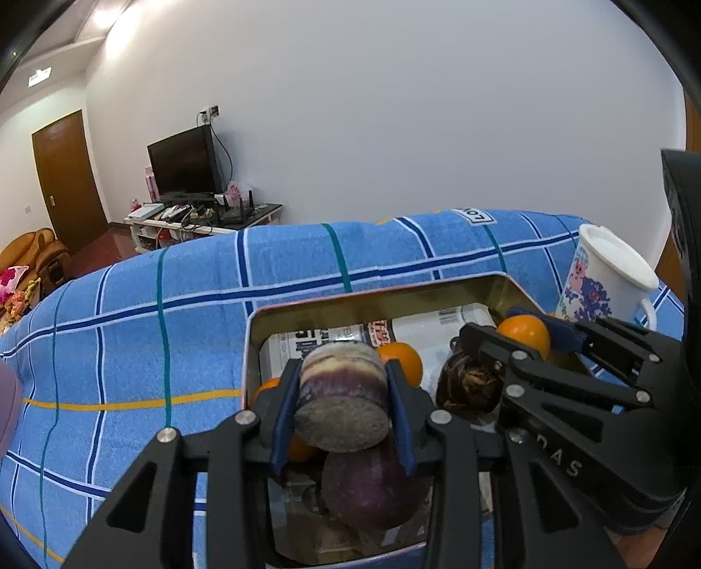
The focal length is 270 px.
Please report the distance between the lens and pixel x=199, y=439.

6.8 centimetres

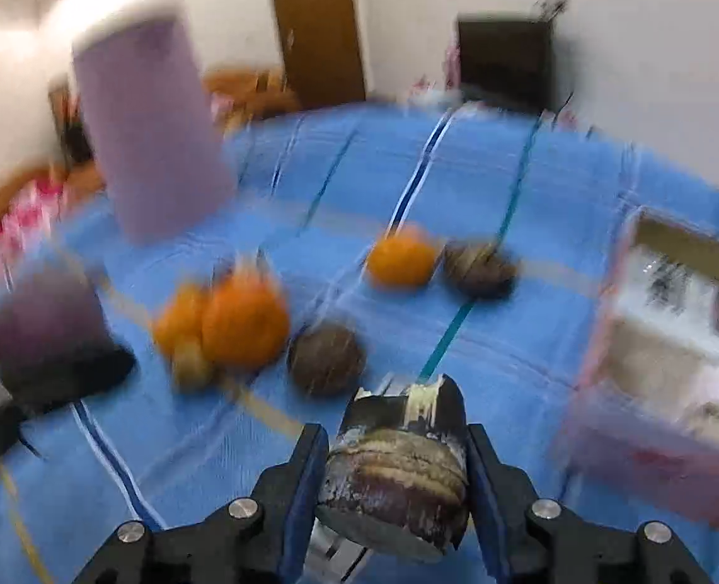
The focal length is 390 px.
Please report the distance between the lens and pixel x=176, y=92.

30.2 centimetres

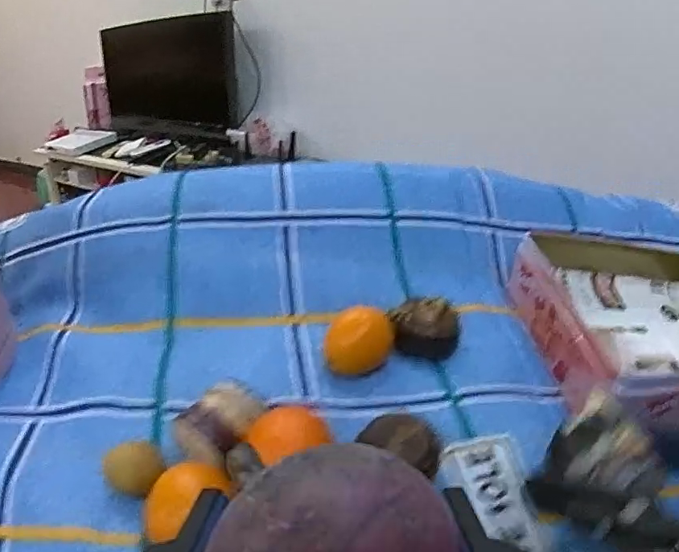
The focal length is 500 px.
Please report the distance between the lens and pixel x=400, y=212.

36.6 centimetres

